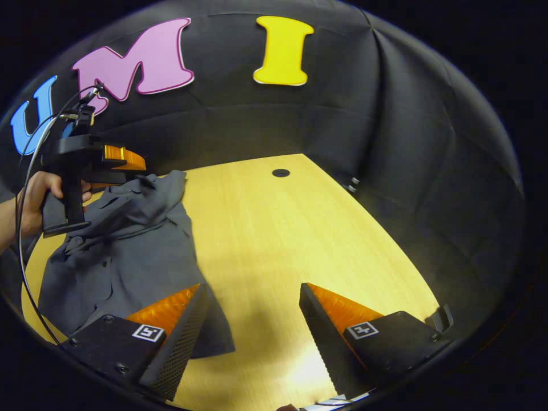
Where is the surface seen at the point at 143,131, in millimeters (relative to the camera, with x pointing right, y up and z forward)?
(-372, 256, 395)

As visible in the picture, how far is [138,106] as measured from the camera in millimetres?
325

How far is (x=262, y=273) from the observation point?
0.899 feet

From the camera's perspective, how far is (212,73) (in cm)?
34.0

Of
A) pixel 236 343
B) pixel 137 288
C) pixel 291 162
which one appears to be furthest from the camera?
pixel 291 162

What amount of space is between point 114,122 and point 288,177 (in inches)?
22.23

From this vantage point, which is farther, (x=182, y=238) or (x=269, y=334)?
(x=182, y=238)

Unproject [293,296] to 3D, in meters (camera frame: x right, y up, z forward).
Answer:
(0.032, -0.150, 0.238)

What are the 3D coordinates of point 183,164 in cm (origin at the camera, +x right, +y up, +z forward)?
(-31.0, 16.7, 56.6)

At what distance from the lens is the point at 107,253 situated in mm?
256

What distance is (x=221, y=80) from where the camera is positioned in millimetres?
370

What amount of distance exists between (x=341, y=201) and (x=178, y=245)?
38.3 centimetres

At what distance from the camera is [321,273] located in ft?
0.892

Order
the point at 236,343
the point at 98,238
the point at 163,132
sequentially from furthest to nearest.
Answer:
the point at 163,132, the point at 98,238, the point at 236,343

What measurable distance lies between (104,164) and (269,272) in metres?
0.324

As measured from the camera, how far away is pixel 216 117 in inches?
18.27

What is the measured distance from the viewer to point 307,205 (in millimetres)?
424

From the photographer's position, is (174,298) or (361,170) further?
(361,170)

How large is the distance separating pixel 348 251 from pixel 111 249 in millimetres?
488

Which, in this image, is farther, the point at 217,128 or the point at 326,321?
the point at 217,128

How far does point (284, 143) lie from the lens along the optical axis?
63.6cm

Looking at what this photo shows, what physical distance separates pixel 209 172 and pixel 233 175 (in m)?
0.094

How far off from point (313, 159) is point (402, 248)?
539 millimetres
